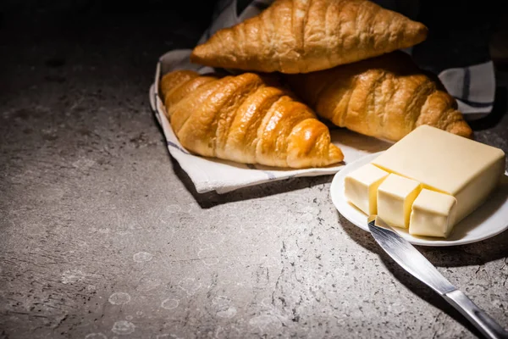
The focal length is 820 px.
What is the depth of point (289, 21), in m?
0.655
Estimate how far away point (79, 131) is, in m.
0.697
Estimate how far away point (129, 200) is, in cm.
61.1
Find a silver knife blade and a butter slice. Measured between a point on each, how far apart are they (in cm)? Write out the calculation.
Silver knife blade: at (408, 256), depth ≈ 52.7 cm
Butter slice: at (446, 164), depth ≈ 55.4 cm
Gap across the image ≈ 6.7 cm
Depth gap = 55.4 − 52.7 = 2.7 cm
Total distance = √(gap across the image² + depth gap²) = √(6.7² + 2.7²) = 7.2 cm
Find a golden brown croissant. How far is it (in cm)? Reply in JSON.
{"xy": [381, 97], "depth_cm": 64.2}
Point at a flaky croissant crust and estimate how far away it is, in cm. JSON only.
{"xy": [245, 121], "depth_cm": 63.3}
